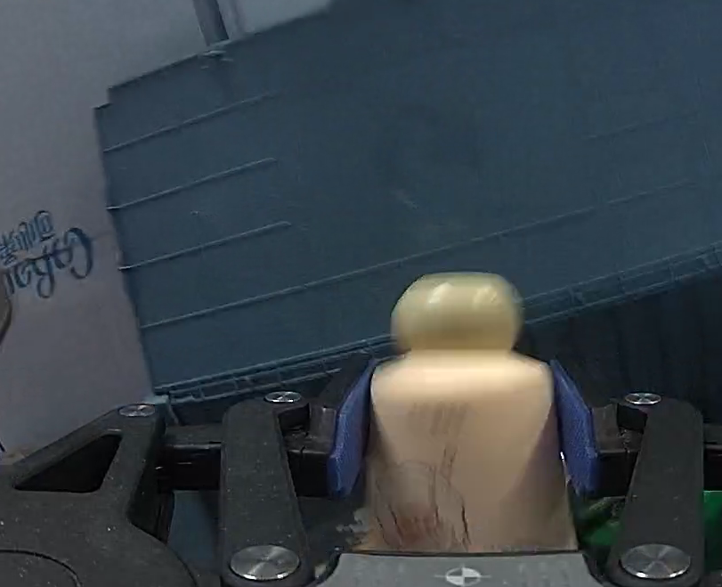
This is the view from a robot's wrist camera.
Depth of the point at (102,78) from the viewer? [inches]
Close to 8.6 in.
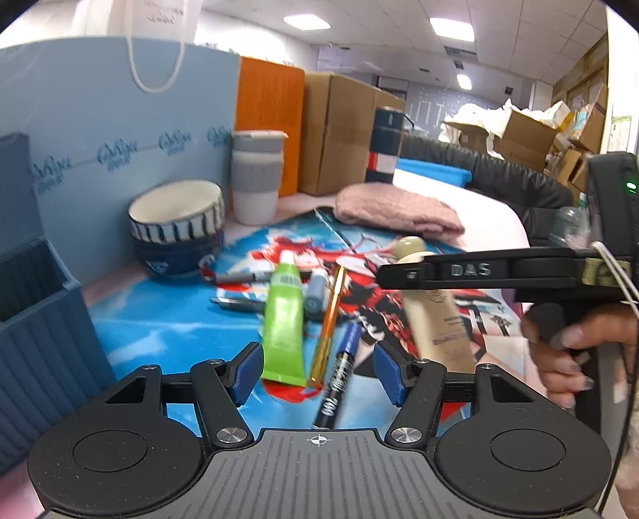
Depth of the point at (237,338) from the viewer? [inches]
Close to 9.5 in.
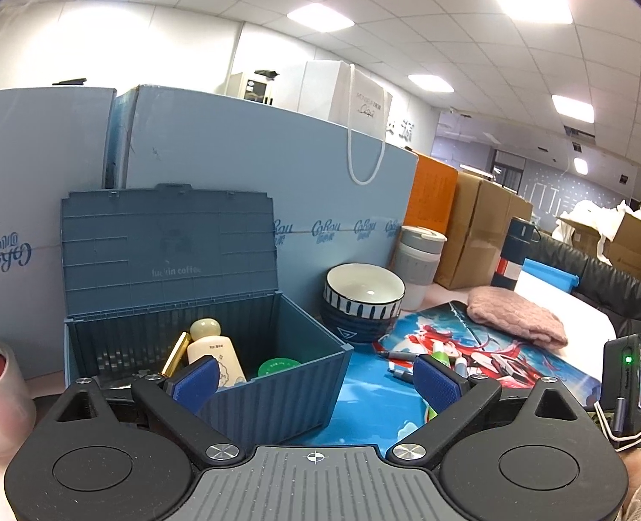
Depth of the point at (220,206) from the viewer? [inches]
Close to 11.0 in.
